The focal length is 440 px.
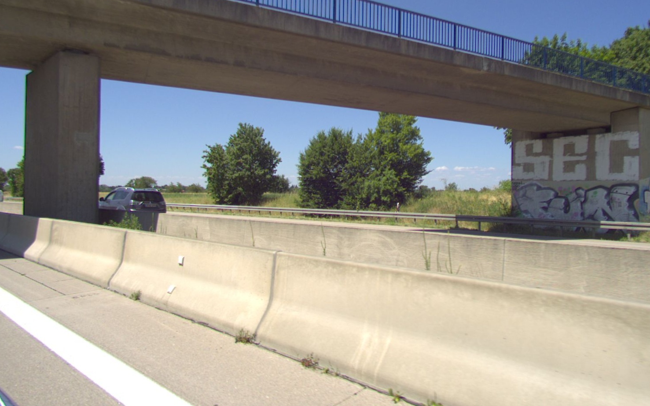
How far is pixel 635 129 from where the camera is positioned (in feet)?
66.4

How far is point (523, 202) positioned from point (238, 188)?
29218 millimetres

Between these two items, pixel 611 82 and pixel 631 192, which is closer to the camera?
pixel 611 82

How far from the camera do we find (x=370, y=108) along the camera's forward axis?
726 inches

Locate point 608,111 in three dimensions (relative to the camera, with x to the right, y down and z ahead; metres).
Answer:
(14.04, -4.38, 20.87)

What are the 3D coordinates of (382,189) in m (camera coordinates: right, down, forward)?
(4.20, -0.94, 31.78)

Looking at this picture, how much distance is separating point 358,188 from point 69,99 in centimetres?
2360

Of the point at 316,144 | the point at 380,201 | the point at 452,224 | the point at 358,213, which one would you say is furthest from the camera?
the point at 316,144

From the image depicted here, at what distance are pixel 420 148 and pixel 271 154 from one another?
19.7 m

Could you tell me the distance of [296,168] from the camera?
119ft

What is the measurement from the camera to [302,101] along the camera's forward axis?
56.9ft

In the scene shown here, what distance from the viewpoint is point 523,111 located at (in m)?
18.6

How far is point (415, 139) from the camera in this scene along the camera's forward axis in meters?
32.8

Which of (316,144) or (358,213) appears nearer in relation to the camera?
(358,213)

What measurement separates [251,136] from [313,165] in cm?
1213

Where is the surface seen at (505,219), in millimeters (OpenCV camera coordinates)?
(9057, 813, 21600)

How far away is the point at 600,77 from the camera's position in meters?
18.5

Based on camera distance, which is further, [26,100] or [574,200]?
[574,200]

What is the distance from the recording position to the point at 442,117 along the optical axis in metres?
20.1

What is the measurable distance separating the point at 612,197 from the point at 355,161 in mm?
17372

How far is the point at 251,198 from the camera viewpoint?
45.9m

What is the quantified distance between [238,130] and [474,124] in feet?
97.2

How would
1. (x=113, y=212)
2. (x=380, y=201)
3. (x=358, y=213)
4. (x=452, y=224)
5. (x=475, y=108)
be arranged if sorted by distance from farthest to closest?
(x=380, y=201) > (x=358, y=213) > (x=452, y=224) > (x=475, y=108) > (x=113, y=212)
